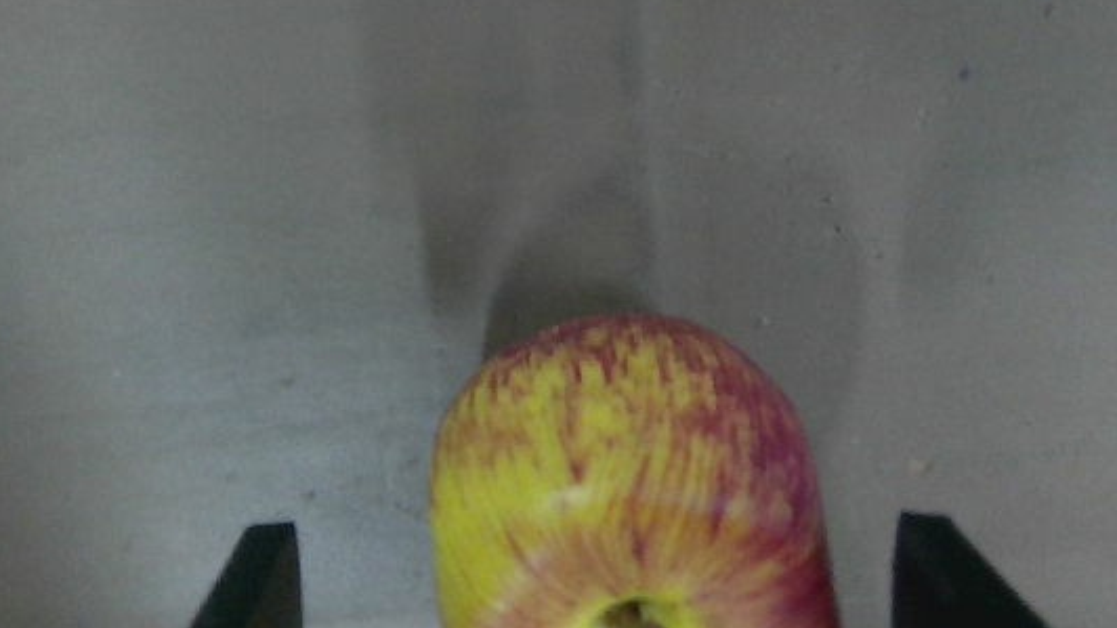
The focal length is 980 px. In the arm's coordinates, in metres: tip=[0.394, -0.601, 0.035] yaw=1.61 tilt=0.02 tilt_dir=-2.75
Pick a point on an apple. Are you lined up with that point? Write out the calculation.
Apple: at (628, 528)
Spot straight below the gripper: (590, 545)
Error right in the picture ≈ 0.004 m
Error up in the picture ≈ 0.017 m
Picture right, in the arm's axes = (cos(yaw), sin(yaw)) = (cos(1.61), sin(1.61)) = (-0.039, 0.999)
Picture up, in the arm's axes = (-sin(yaw), cos(yaw)) = (-0.999, -0.039)
Move = error right × picture right + error up × picture up = 0.004 × (-0.039, 0.999) + 0.017 × (-0.999, -0.039) = (-0.017, 0.003) m
Target = tip + move = (0.394, -0.601) + (-0.017, 0.003) = (0.377, -0.598) m
Distance to move = √((-0.017)² + 0.003²) = 0.017 m
Lined up (within 0.02 m)? 0.017 < 0.02, so yes
